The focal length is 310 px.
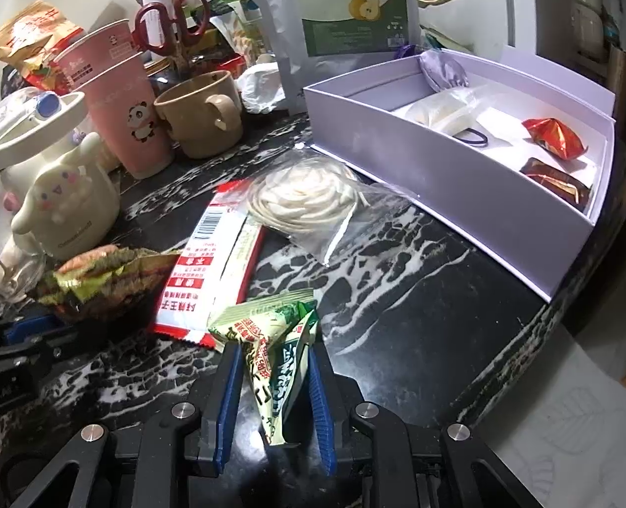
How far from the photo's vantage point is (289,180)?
192mm

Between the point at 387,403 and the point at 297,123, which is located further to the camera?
the point at 297,123

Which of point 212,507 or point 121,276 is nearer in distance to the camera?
point 212,507

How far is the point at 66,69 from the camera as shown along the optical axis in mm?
179

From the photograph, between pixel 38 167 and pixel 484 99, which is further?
pixel 484 99

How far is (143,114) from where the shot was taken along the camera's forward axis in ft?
0.822

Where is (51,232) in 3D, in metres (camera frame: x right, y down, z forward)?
(-0.206, -0.021, 0.179)

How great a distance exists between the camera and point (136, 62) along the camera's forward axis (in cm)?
21.7

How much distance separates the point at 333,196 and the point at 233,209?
0.241 feet

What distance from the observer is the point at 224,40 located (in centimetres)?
31.3

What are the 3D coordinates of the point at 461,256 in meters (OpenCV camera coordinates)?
(0.088, 0.001, 0.165)

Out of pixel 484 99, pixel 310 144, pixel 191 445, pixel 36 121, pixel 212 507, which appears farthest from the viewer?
pixel 310 144

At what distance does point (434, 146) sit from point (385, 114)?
0.037 m

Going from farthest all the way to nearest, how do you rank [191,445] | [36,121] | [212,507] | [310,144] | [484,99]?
[310,144]
[484,99]
[36,121]
[212,507]
[191,445]

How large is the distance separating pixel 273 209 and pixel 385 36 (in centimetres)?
25.2

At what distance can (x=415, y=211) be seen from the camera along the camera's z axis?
0.195m

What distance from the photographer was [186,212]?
23.6cm

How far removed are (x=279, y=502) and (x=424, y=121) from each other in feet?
0.854

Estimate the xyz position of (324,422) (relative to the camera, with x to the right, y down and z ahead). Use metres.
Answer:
(0.004, 0.045, 0.073)

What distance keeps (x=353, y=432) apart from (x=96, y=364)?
0.552ft

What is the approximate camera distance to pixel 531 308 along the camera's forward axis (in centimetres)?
13.6

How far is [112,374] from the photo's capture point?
144 mm

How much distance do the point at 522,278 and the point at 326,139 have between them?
6.96 inches
